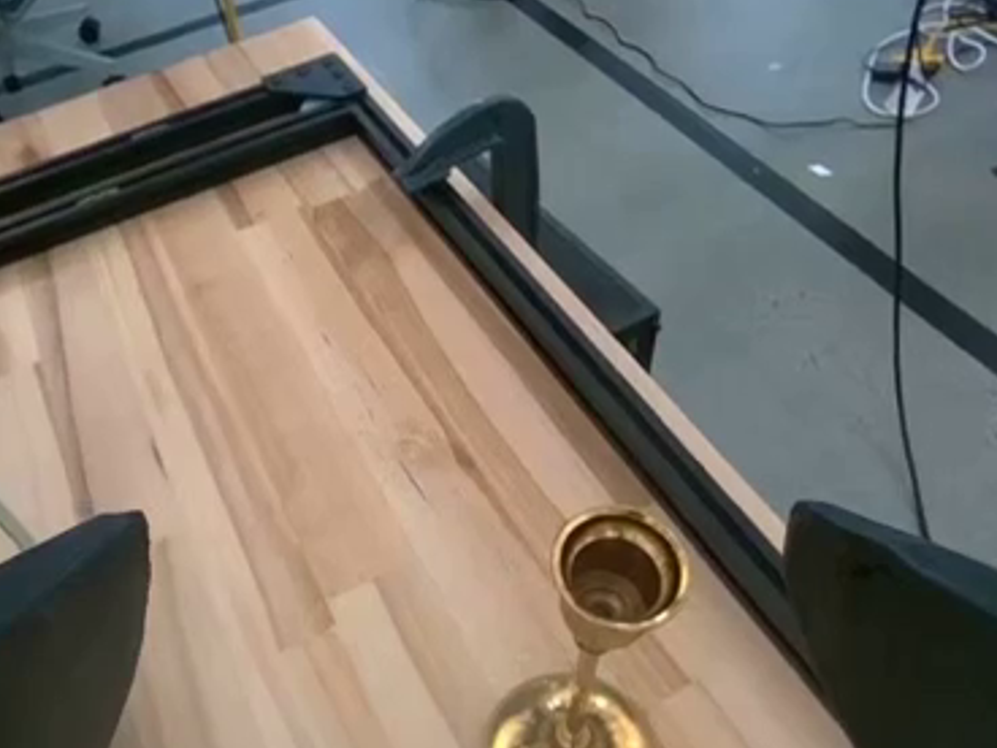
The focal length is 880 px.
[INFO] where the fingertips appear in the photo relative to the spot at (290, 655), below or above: above
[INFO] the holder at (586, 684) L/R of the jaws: right
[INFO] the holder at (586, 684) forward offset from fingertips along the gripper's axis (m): 0.128
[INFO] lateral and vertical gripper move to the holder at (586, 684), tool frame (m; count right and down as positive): (0.050, 0.127)
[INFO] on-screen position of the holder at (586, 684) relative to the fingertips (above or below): below
